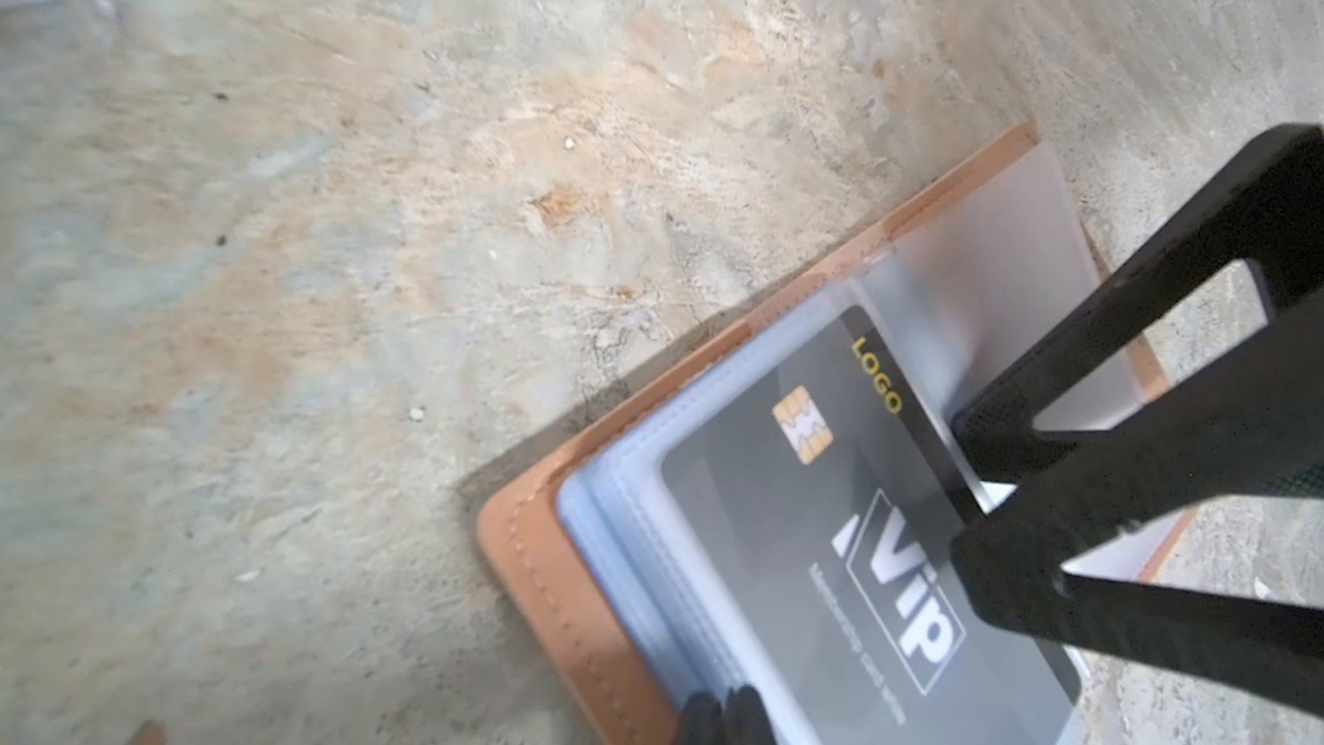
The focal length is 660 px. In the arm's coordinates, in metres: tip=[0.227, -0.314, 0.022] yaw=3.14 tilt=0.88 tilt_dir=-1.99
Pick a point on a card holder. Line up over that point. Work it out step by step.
Card holder: at (523, 538)
Spot straight below the gripper: (692, 697)
Offset right in the picture ≈ -0.029 m
Offset up in the picture ≈ 0.023 m
Picture right, in the arm's axes = (cos(yaw), sin(yaw)) = (cos(3.14), sin(3.14)) = (-1.000, 0.002)
Picture up, in the arm's axes = (-sin(yaw), cos(yaw)) = (-0.002, -1.000)
Move = offset right · picture right + offset up · picture up = -0.029 · (-1.000, 0.002) + 0.023 · (-0.002, -1.000) = (0.029, -0.023) m
Goal = tip + move = (0.227, -0.314) + (0.029, -0.023) = (0.256, -0.337) m
Distance to move = √(0.029² + (-0.023)²) = 0.037 m
Lined up before the move (within 0.02 m)? 0.037 ≥ 0.02, so no
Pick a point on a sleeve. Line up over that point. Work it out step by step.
Sleeve: at (616, 538)
Spot straight below the gripper: (692, 697)
Offset right in the picture ≈ -0.016 m
Offset up in the picture ≈ 0.023 m
Picture right, in the arm's axes = (cos(yaw), sin(yaw)) = (cos(3.14), sin(3.14)) = (-1.000, 0.002)
Picture up, in the arm's axes = (-sin(yaw), cos(yaw)) = (-0.002, -1.000)
Move = offset right · picture right + offset up · picture up = -0.016 · (-1.000, 0.002) + 0.023 · (-0.002, -1.000) = (0.016, -0.023) m
Goal = tip + move = (0.227, -0.314) + (0.016, -0.023) = (0.243, -0.337) m
Distance to move = √(0.016² + (-0.023)²) = 0.028 m
Lined up before the move (within 0.02 m)? 0.028 ≥ 0.02, so no
